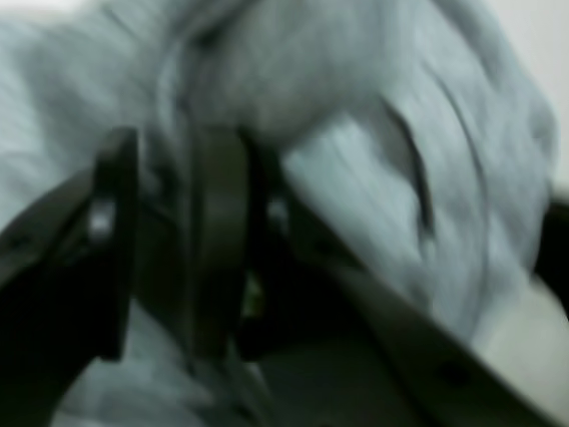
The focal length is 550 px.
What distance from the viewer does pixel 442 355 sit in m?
0.071

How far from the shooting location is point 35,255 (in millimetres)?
79

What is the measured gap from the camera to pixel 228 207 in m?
0.094

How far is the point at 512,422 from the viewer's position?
6.3cm

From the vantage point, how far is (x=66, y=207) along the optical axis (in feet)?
0.297
